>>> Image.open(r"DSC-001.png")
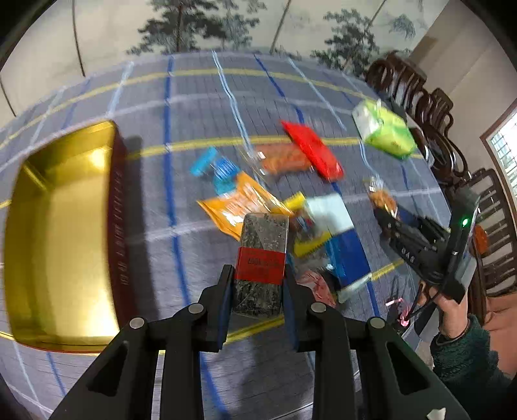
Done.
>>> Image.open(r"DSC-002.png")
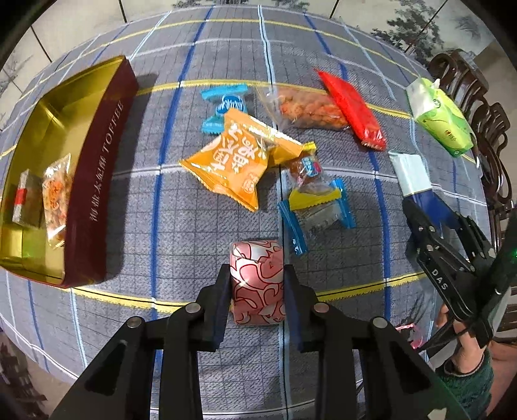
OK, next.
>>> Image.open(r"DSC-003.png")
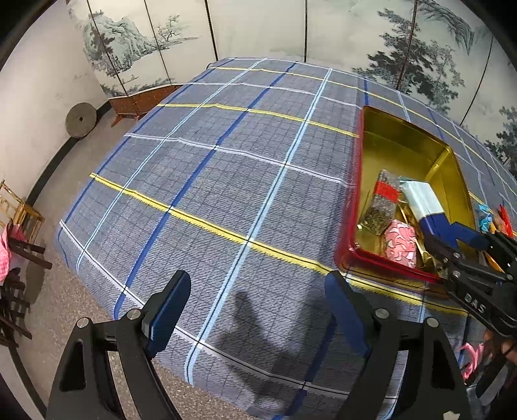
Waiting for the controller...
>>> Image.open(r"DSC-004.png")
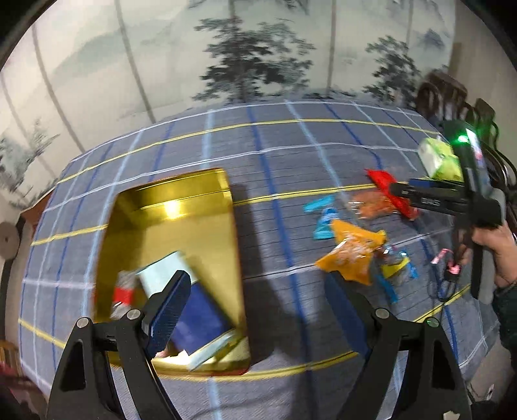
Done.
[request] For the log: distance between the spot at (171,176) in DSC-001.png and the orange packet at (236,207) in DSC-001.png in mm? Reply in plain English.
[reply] The distance is about 88 millimetres.
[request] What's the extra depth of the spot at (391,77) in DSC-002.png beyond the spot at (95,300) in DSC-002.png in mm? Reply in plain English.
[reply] Something like 112 millimetres.
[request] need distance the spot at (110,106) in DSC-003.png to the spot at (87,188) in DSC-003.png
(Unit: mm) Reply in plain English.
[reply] About 2779 millimetres, straight-line.
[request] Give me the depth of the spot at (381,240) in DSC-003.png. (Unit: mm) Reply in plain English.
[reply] The camera is 181 millimetres from the spot at (381,240) in DSC-003.png.
